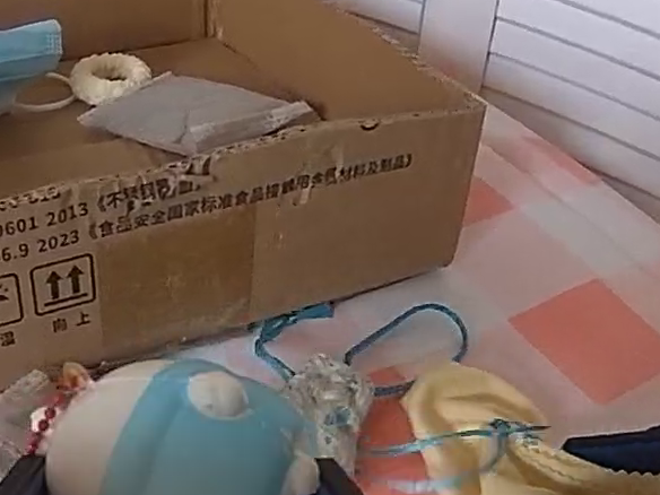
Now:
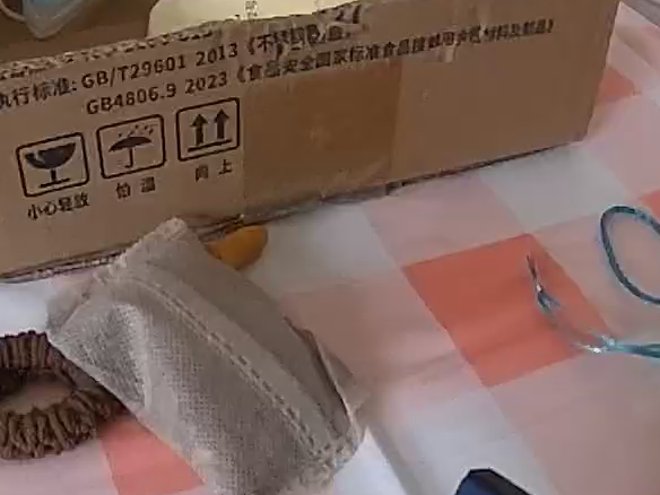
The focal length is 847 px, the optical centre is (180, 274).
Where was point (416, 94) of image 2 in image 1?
[272, 238]
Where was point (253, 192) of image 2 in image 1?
[113, 341]
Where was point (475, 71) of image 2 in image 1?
[332, 211]
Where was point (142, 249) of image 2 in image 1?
[4, 404]
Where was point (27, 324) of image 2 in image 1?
out of view
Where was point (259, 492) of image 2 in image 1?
out of view
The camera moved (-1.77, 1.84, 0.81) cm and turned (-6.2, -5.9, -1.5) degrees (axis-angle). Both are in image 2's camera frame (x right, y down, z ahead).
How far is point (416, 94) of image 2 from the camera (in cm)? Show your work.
Match in image 1: (272, 238)
Lens distortion: too large to triangulate
Depth by eye ≈ 27.0 cm
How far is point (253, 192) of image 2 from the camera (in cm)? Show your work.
Match in image 1: (113, 341)
Lens distortion: small
Corrected for the turn = (113, 341) rotated by (6.2, 5.9, 1.5) degrees = (200, 248)
Disparity in y = 248 - 192 = 56 px
Pixels from centre = 248 - 274 = -26 px
Depth = (focal length · move down - pixels from centre · move ahead) / disparity = (847 · 1.84 - (-26) · 0.81) / 56 = (1558.48 - (-21.06)) / 56 = 1579.54 / 56 = 28.2 cm
